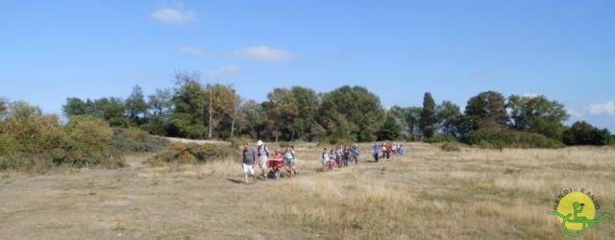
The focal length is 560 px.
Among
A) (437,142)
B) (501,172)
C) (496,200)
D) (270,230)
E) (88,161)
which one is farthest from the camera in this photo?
(437,142)

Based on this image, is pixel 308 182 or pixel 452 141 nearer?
pixel 308 182

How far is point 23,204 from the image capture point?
16.1 metres

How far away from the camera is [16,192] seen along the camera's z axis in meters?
19.3

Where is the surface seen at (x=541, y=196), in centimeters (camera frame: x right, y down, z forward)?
(746, 244, 1798)

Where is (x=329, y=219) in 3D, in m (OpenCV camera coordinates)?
(0.49, 2.27, 12.86)

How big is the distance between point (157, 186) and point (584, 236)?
49.1 feet

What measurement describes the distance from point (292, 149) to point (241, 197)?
8706 mm

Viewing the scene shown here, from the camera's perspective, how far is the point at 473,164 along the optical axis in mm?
34156

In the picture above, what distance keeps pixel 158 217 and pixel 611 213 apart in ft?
37.2

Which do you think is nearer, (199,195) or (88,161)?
(199,195)

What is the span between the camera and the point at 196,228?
11945 millimetres

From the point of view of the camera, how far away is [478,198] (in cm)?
1783

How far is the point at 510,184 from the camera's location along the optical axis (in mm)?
20625

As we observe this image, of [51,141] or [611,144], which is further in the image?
[611,144]

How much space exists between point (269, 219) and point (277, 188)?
21.6ft

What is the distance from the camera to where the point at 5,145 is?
34.9 meters

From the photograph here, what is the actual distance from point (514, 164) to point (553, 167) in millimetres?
2956

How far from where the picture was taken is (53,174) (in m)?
29.2

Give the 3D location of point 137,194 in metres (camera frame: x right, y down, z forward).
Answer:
(-5.54, 2.43, 18.42)

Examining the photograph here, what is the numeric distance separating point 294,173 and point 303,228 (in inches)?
589

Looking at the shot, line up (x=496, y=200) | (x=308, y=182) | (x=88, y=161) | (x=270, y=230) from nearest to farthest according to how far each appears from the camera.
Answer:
(x=270, y=230), (x=496, y=200), (x=308, y=182), (x=88, y=161)

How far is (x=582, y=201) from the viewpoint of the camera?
1327 cm
